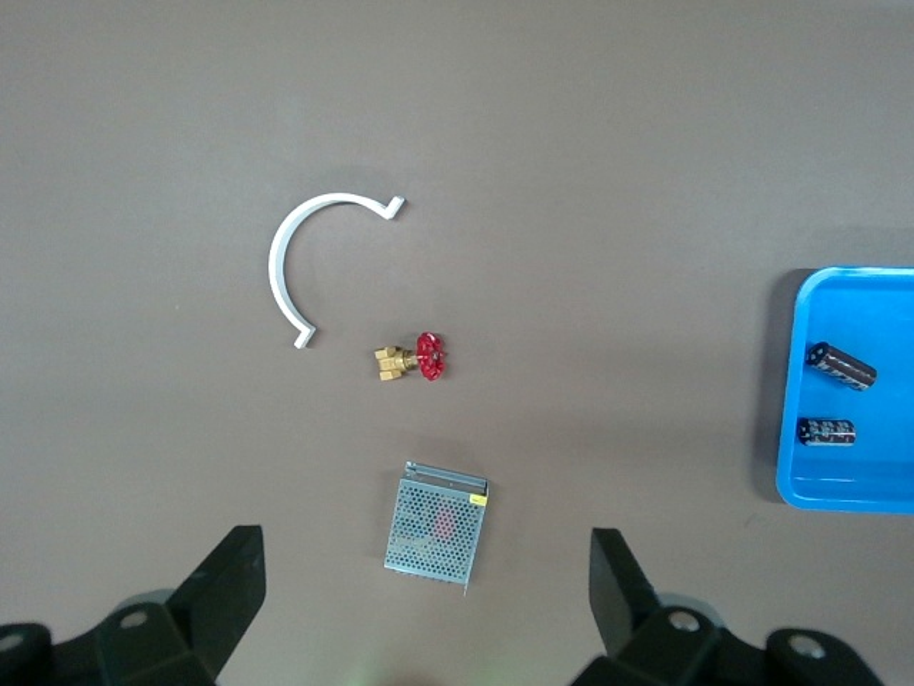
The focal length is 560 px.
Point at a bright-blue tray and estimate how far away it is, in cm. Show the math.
Location: (859, 307)
Edge pixels: (845, 267), (845, 510)
Span in the image = 510 - 267 = 243 px
True span ≈ 26.4 cm
Depth = focal length × true span / span in the image = 560 × 26.4 / 243 = 60.8 cm
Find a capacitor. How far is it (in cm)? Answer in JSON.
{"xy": [823, 356], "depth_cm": 58.6}
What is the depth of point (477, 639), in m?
0.677
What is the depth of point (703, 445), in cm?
62.8
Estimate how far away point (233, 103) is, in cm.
60.0
